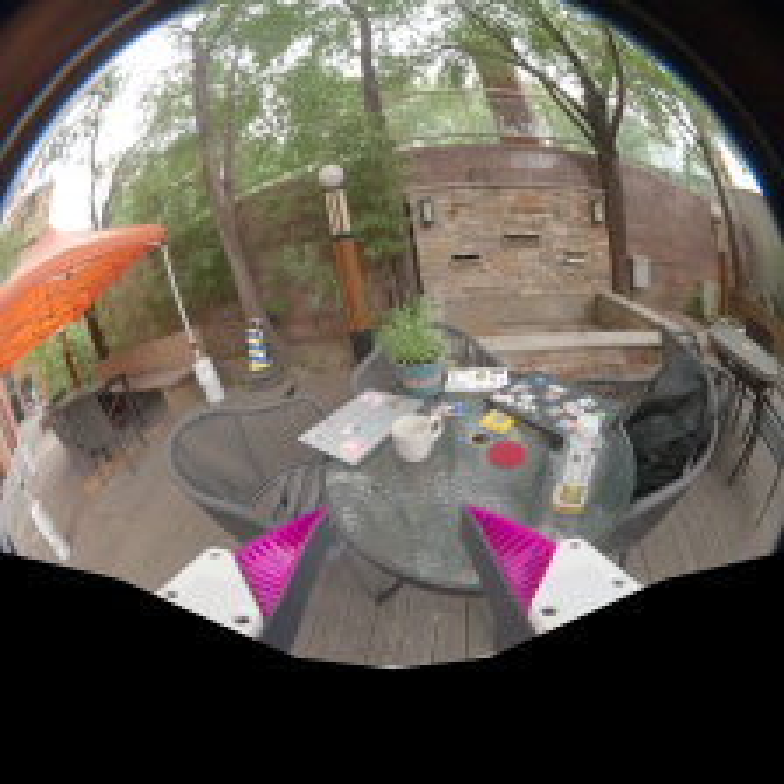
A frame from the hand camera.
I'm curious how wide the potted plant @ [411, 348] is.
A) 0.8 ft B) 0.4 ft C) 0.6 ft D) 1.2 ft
C)
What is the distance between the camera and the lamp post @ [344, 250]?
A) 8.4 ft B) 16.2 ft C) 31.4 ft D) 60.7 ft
A)
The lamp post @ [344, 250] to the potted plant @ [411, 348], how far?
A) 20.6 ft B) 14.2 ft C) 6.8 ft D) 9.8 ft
C)
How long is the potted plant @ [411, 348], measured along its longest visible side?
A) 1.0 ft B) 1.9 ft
A)
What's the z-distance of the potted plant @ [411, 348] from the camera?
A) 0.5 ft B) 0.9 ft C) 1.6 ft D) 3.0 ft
D)
